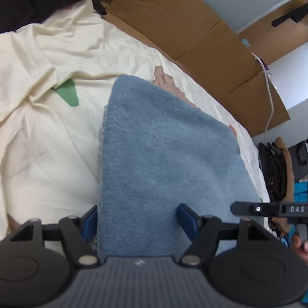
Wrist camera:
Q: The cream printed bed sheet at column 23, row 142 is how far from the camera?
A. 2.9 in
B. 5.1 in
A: B
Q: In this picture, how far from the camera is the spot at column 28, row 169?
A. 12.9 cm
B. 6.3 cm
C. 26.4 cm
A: A
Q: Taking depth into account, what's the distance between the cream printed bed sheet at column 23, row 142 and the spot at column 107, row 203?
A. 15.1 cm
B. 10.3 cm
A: B
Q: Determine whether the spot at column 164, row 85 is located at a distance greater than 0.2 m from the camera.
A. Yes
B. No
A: A
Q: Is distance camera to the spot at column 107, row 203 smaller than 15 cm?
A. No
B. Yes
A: B
